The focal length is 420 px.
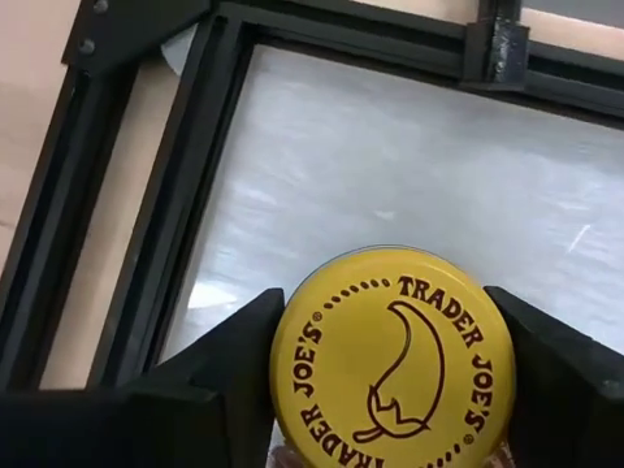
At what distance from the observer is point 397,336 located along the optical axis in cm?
7.6

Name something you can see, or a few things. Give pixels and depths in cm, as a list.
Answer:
- yellow-lidded jar (394, 362): 7.6 cm

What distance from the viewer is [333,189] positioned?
0.640ft

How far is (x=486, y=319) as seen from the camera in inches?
2.97

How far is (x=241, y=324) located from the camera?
0.269 feet

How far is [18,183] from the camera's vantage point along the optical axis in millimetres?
217

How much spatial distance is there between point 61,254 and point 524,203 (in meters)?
0.21

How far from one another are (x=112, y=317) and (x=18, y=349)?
0.157 feet

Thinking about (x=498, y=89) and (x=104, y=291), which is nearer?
(x=498, y=89)

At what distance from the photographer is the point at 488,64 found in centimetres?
16.1

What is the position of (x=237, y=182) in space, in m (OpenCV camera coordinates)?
(-0.035, -0.024, 0.203)

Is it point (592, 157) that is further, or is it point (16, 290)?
point (16, 290)

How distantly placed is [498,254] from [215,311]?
132 mm

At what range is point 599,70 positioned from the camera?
0.17m

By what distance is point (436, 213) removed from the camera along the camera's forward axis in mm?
186

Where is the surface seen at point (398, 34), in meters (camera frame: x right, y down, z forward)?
(0.039, -0.089, 0.186)

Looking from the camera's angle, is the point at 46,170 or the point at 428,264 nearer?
the point at 428,264

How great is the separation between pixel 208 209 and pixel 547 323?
15.9 cm
